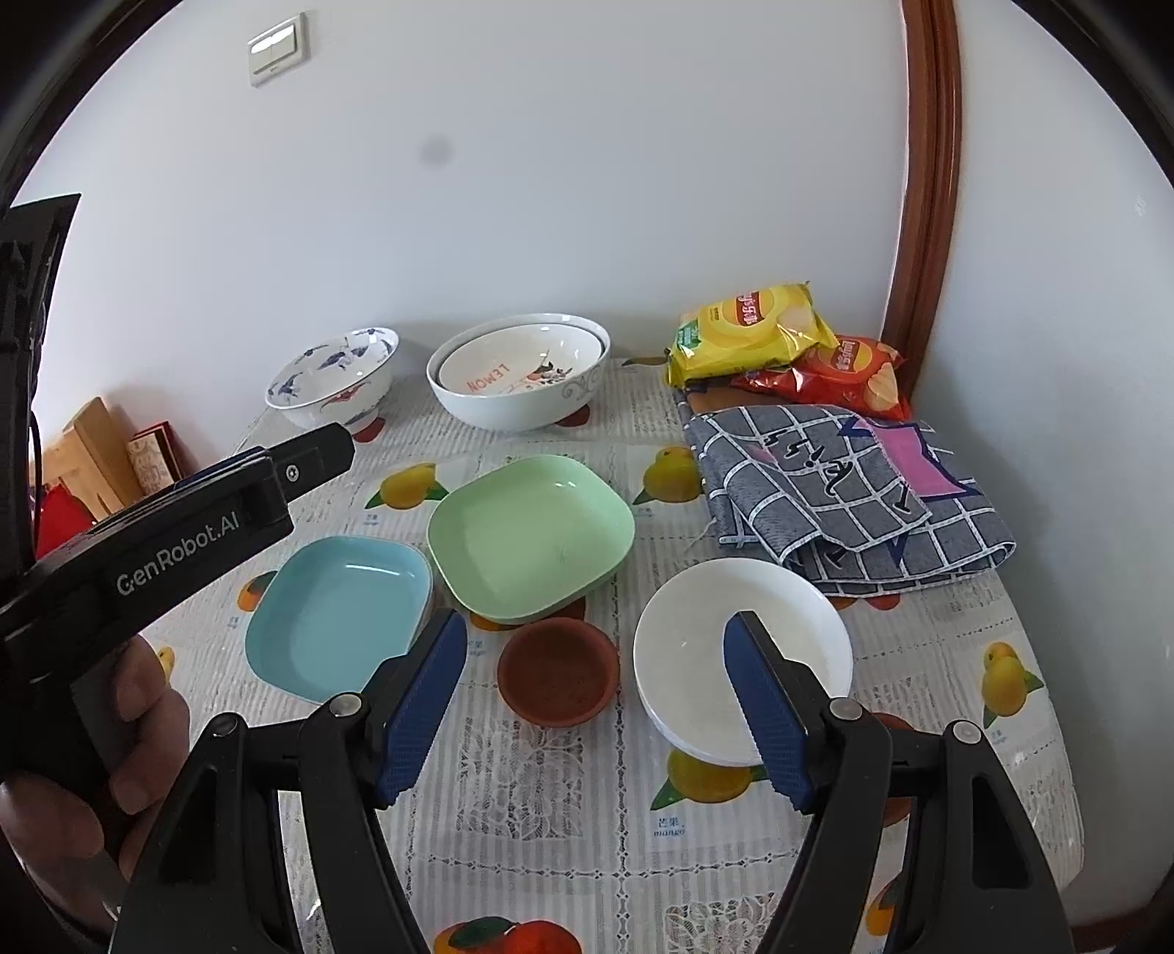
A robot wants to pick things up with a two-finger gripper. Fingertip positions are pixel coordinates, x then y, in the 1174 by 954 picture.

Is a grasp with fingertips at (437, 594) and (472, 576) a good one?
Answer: No

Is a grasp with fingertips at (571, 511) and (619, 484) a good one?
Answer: Yes

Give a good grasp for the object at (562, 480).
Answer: [[571, 510], [617, 485]]

